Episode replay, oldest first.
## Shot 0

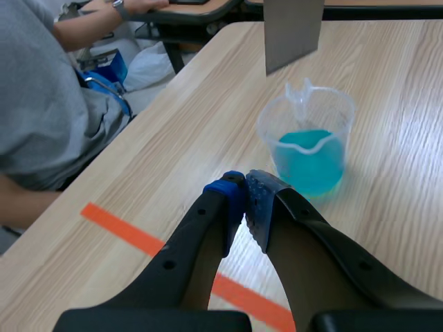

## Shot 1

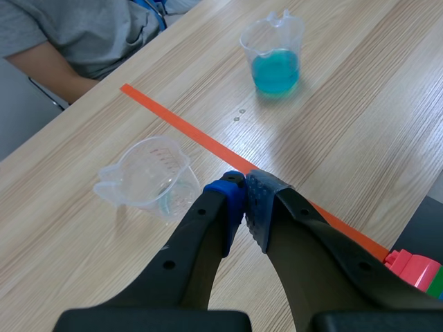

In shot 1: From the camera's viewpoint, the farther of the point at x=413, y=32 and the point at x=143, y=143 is the point at x=413, y=32.
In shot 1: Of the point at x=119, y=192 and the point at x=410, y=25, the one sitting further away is the point at x=410, y=25.
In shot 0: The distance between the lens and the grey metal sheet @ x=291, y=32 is 17.4 cm.
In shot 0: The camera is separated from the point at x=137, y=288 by 6.0 cm.
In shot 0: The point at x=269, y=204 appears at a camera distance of 10.4 cm.
